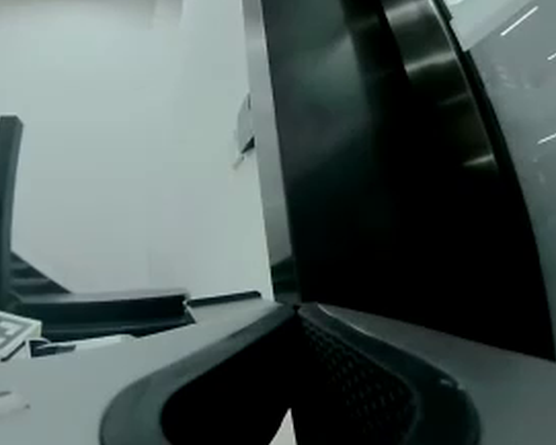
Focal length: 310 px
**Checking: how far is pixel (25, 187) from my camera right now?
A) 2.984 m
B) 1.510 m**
A

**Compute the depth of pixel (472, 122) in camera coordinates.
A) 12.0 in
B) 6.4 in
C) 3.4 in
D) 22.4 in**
A

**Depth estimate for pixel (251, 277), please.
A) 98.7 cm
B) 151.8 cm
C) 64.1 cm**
C

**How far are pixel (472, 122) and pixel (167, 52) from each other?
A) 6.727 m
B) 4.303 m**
B

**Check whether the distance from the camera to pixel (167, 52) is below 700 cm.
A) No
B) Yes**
B

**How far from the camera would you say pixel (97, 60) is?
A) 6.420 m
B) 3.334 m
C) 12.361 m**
B

